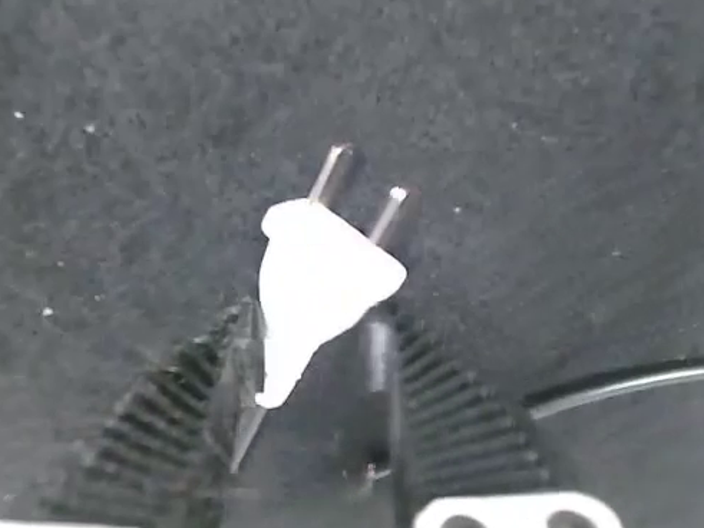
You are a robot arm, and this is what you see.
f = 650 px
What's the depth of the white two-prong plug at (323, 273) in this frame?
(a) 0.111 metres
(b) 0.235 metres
(a) 0.111 metres

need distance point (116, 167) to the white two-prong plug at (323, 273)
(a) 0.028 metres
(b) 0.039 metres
(b) 0.039 metres

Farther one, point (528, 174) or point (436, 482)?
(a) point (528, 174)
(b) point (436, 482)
(a) point (528, 174)

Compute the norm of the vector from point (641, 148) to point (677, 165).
0.008 metres

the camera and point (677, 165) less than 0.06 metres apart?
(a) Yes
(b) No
(b) No

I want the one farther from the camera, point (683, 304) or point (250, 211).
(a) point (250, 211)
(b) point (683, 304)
(b) point (683, 304)

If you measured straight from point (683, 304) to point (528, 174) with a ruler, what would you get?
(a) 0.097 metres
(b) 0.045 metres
(b) 0.045 metres

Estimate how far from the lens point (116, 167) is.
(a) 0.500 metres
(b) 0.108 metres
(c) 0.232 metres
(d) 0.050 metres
(b) 0.108 metres

